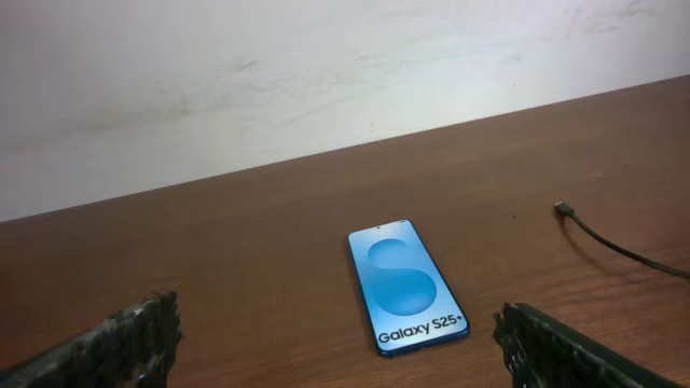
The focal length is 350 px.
Find the distance between the phone and the camera. Reply in plain English.
Answer:
Its depth is about 28.5 centimetres.
For a two-finger grasp, how wide is the phone? Reply in plain English.
Answer:
7.6 centimetres wide.
